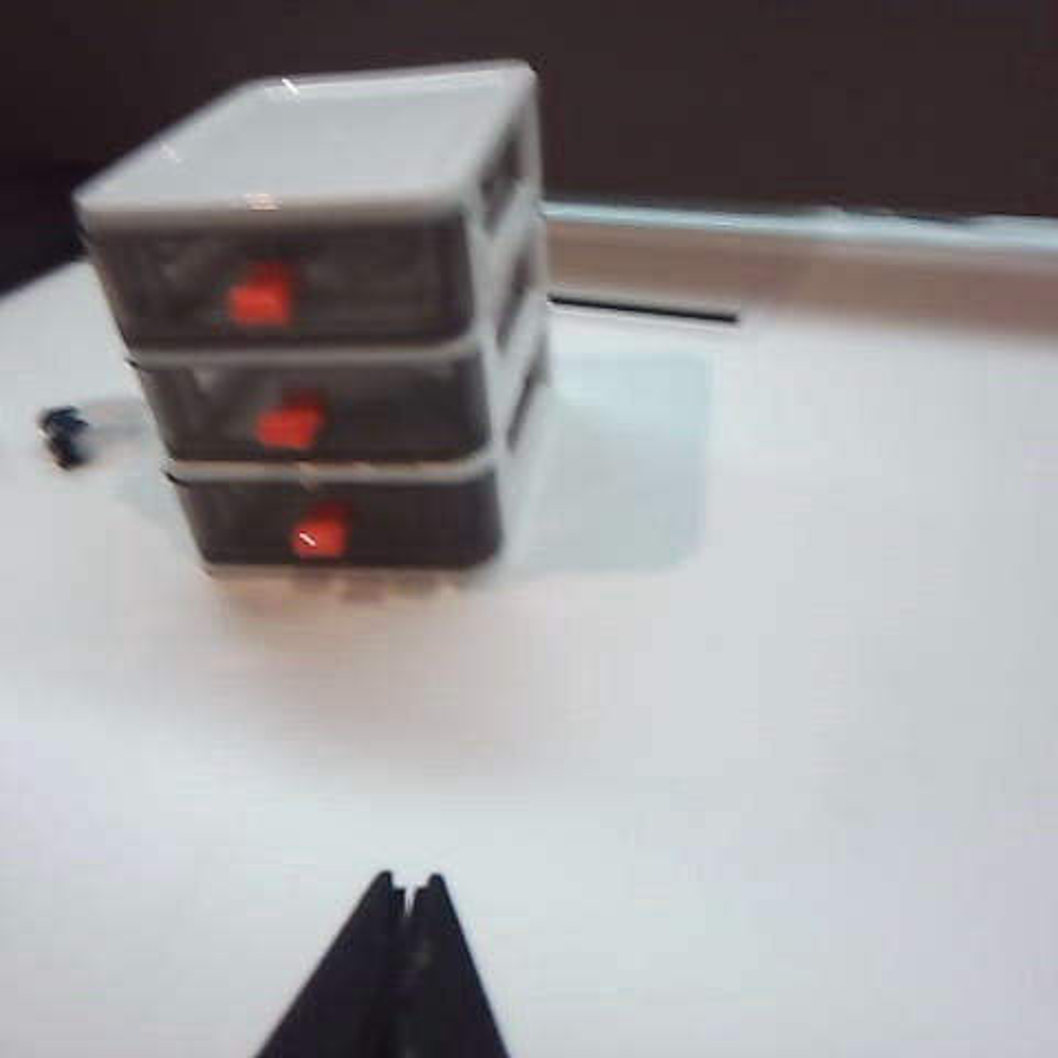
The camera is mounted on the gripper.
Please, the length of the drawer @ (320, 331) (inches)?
Approx. 4.9 inches.

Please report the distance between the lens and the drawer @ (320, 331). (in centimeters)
Approx. 33.8 centimeters.

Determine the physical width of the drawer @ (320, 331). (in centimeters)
Approx. 3.7 centimeters.

